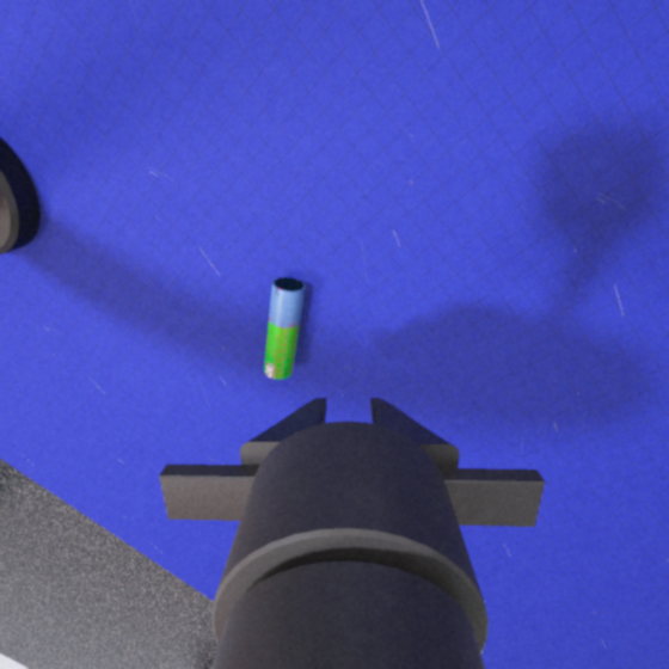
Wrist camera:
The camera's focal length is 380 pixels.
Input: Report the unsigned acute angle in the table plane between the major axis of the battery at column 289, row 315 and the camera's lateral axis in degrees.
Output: 80°
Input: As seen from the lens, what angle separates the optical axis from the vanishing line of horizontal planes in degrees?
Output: 58°
